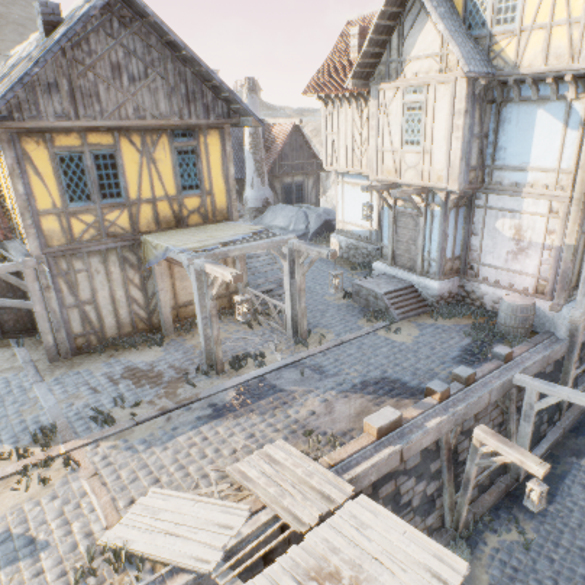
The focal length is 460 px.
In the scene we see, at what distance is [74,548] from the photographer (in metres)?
7.14

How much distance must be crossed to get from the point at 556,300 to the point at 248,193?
60.9ft

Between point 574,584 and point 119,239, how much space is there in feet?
45.6

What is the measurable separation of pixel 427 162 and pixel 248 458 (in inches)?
411

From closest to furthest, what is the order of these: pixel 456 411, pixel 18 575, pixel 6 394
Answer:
pixel 18 575 → pixel 456 411 → pixel 6 394

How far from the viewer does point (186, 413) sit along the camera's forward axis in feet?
34.2

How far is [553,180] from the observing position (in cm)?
1234

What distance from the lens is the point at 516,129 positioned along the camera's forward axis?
1292cm

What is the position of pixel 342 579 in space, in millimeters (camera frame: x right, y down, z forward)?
(683, 3889, 5976)

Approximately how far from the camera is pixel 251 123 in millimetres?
13895

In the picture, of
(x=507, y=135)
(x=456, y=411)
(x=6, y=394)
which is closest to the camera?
(x=456, y=411)

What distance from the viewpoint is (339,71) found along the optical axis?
19154 mm

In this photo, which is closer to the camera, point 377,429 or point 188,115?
point 377,429

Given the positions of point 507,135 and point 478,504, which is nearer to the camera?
point 478,504

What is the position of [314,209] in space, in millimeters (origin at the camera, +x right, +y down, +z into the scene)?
(1368, -4643, 26603)

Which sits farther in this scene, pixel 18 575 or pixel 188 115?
pixel 188 115

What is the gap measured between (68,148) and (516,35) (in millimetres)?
11596

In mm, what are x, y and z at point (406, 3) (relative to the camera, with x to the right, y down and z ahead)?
(3437, -8542, 14153)

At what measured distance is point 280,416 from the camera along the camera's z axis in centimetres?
1009

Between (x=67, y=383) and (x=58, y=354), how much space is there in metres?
1.69

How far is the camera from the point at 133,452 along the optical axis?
924 centimetres

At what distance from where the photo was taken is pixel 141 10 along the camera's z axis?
11.8 meters

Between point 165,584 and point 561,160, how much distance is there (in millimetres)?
13057
